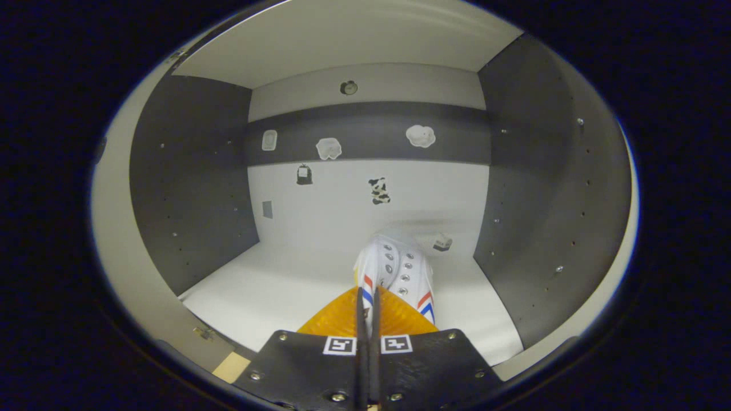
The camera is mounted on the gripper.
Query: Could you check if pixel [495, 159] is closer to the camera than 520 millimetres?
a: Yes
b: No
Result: a
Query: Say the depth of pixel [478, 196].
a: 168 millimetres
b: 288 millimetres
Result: b
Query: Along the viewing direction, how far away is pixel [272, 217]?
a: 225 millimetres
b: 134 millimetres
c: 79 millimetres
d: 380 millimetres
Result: d
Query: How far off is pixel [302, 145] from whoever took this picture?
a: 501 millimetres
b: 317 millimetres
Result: b
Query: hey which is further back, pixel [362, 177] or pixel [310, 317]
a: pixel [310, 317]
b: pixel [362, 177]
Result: b
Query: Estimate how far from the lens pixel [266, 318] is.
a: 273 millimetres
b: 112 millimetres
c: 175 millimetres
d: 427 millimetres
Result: c
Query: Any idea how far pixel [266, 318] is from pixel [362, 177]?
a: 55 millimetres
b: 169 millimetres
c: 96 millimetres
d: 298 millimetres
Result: d
